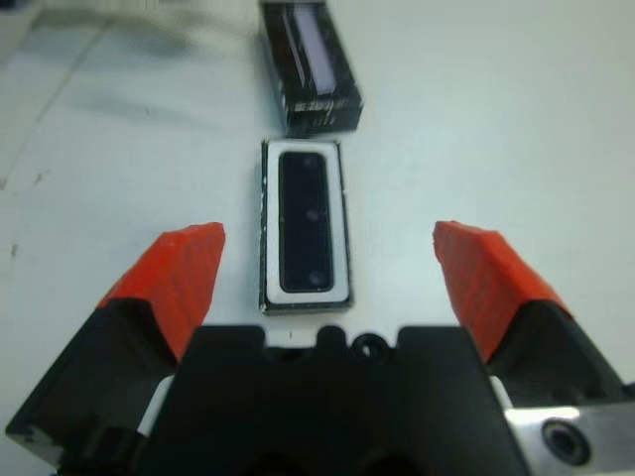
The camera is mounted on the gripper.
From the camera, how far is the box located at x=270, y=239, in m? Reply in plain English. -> The box located at x=270, y=239 has a depth from the camera of 0.158 m.
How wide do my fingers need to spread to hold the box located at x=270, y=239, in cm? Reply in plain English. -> In reality, the box located at x=270, y=239 is 4.7 cm wide.
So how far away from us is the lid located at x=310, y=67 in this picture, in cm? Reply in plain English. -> The z-distance from the camera to the lid located at x=310, y=67 is 19.8 cm.
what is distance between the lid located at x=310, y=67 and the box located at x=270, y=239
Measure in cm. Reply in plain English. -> Straight-line distance, the lid located at x=310, y=67 to the box located at x=270, y=239: 12.5 cm.
